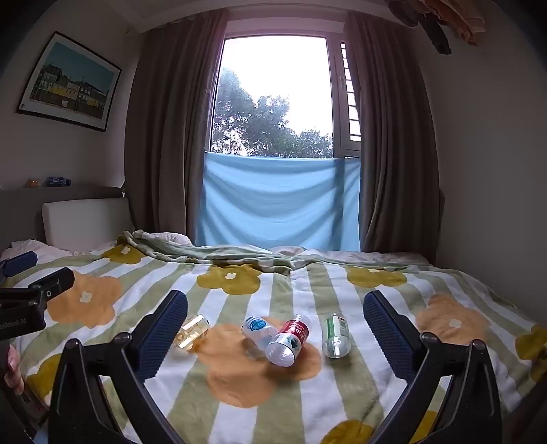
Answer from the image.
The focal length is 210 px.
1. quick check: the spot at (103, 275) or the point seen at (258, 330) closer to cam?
The point seen at (258, 330)
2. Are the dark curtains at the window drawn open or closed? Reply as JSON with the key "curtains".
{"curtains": "open"}
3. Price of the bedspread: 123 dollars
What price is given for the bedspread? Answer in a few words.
123 dollars
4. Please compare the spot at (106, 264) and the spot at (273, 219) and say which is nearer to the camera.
The spot at (106, 264)
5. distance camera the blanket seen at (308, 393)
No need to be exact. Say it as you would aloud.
Two hundred eighty-three millimetres
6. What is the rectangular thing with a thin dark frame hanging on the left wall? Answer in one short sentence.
It is a framed picture of buildings.
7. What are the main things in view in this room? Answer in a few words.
Bed, bottles or cans, curtains, window, framed picture, gripper
